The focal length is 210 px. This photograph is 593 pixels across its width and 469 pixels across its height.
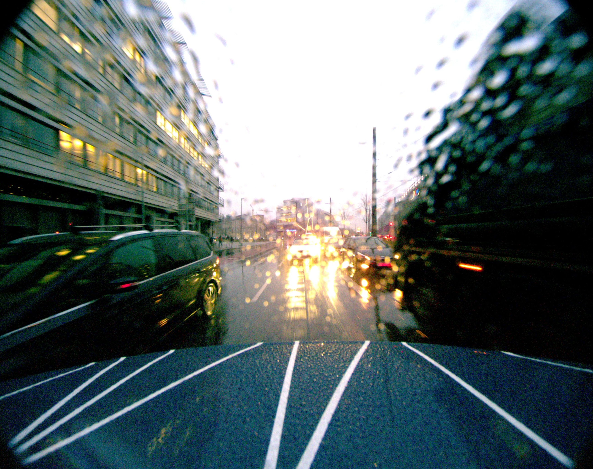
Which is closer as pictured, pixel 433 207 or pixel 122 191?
pixel 433 207

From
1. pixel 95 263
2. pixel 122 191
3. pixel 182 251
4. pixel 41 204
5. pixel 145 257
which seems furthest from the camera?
pixel 122 191

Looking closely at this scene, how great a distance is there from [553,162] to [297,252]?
37.1 ft

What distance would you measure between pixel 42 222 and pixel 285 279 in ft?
46.3

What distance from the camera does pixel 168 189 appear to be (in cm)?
2202

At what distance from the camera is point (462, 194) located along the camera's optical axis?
261cm

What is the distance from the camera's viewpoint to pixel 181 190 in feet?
81.7

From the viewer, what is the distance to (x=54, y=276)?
2.86 m

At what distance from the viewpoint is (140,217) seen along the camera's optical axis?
19.1 m

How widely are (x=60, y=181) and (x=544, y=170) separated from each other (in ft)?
57.8

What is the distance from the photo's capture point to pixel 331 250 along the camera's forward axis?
1444 centimetres

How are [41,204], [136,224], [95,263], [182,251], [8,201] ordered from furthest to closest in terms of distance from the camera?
[136,224] → [41,204] → [8,201] → [182,251] → [95,263]

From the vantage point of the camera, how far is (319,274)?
29.3 feet

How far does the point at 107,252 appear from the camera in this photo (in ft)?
7.82

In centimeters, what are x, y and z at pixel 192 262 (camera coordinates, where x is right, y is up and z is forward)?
(-190, -46, 378)

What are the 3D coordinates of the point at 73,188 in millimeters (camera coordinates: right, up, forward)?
(-12798, 2767, 11886)

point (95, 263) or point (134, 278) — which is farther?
point (134, 278)

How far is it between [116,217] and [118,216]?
44 cm

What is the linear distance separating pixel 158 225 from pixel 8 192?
41.4 ft

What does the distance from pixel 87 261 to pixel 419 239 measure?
403 centimetres

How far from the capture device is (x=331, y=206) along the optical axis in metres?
45.3

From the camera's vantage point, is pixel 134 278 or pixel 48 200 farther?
pixel 48 200

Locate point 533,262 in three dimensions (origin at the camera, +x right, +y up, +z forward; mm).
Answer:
(1842, -199, 1625)
